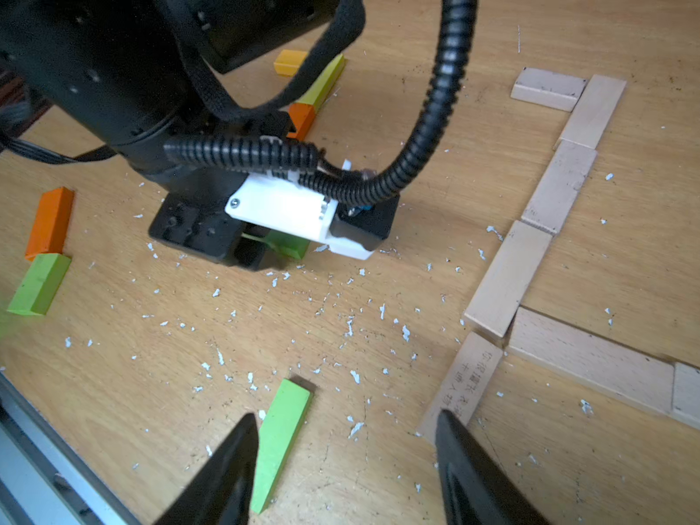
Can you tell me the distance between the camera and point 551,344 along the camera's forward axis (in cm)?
20.5

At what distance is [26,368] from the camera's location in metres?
0.27

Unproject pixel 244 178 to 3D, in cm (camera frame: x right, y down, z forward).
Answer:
(-6.2, -4.6, 16.9)

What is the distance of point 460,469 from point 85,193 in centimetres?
47.3

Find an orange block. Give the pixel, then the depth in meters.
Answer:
[50,223], 0.323 meters

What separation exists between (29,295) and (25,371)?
6.9 centimetres

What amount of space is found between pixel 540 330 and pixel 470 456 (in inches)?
6.59

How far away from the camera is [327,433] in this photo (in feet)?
0.70

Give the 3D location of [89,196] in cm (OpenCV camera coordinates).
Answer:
(-32.5, -7.7, 35.3)

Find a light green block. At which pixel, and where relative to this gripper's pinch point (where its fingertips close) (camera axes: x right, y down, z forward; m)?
(40, 283), offset (-0.314, -0.030, 0.194)

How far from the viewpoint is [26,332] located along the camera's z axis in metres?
0.28

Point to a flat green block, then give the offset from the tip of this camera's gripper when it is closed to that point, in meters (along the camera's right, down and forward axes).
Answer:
(283, 437), offset (-0.044, 0.064, 0.109)

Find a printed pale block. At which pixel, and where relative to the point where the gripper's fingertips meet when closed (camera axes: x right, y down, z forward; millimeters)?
(464, 382), offset (80, 26, 107)

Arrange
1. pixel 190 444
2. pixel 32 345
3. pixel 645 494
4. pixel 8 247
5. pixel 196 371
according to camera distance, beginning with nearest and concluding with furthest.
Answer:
pixel 645 494
pixel 190 444
pixel 196 371
pixel 32 345
pixel 8 247

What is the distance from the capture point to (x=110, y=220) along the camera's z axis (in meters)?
0.33

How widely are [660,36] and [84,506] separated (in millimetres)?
678

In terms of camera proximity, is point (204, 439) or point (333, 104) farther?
point (333, 104)

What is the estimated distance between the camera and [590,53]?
1.082ft

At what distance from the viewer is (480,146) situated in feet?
0.98

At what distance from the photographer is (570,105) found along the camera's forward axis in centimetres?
29.5

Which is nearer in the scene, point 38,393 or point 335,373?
point 335,373
